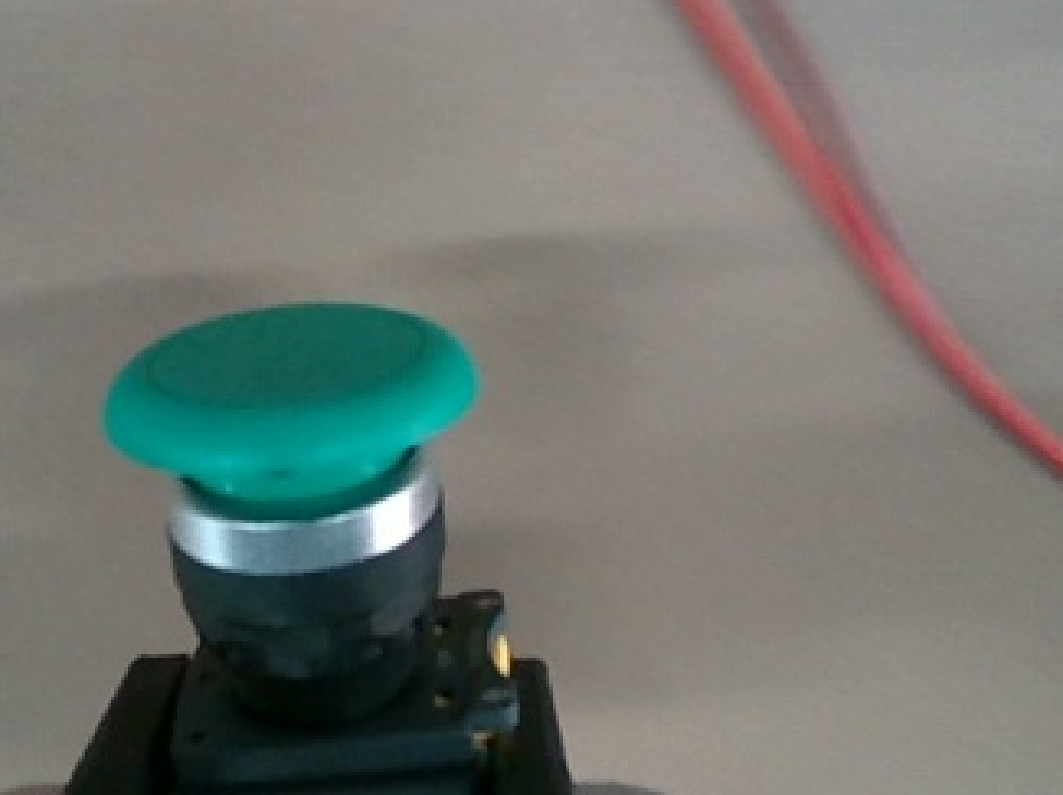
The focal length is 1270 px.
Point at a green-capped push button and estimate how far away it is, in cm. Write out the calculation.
Position in the image: (273, 407)
Opposite edges: (106, 412), (462, 412)
Span in pixels = 462 - 106 = 356 px
Physical span ≈ 3.6 cm
Distance from the camera = focal length × physical span / span in pixels = 1270 × 3.6 / 356 = 12.8 cm
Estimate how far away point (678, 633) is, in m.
0.203
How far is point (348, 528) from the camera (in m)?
0.123
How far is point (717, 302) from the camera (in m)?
0.188
